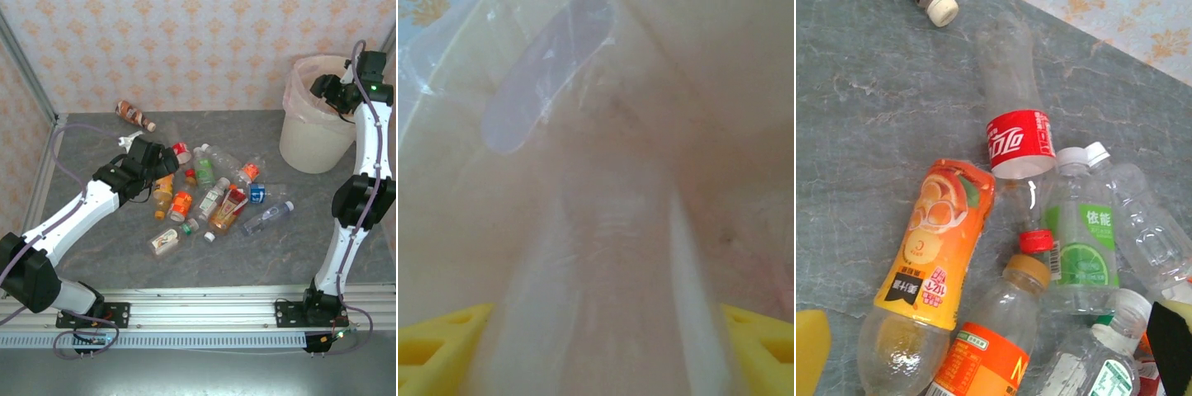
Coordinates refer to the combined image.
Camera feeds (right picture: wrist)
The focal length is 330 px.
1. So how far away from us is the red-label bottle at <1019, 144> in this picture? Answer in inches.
11.3 inches
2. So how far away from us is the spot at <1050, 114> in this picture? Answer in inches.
15.2 inches
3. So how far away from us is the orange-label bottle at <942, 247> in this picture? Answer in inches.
9.1 inches
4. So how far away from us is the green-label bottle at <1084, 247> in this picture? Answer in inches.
11.1 inches
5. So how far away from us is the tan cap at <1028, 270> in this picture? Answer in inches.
10.7 inches
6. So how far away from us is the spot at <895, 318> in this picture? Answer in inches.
8.2 inches
